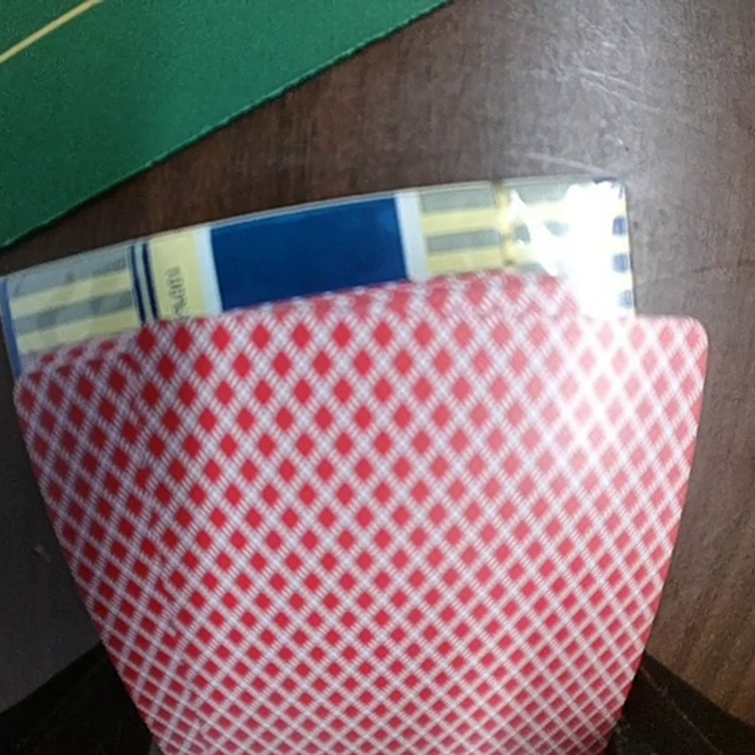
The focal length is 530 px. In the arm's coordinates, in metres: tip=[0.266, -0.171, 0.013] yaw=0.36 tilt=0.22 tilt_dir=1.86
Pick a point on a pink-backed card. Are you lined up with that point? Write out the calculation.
Pink-backed card: at (368, 519)
Spot straight below the gripper: (368, 643)
Gap right in the image ≈ 0.000 m
Gap up in the image ≈ 0.047 m
Image right, in the arm's axes = (cos(yaw), sin(yaw)) = (cos(0.36), sin(0.36)) = (0.936, 0.352)
Image up, in the arm's axes = (-sin(yaw), cos(yaw)) = (-0.352, 0.936)
Move = gap right · image right + gap up · image up = 0.000 · (0.936, 0.352) + 0.047 · (-0.352, 0.936) = (-0.017, 0.044) m
Target = tip + move = (0.266, -0.171) + (-0.017, 0.044) = (0.249, -0.127) m
Distance to move = √((-0.017)² + 0.044²) = 0.047 m
Lined up (within 0.02 m)? 0.047 ≥ 0.02, so no
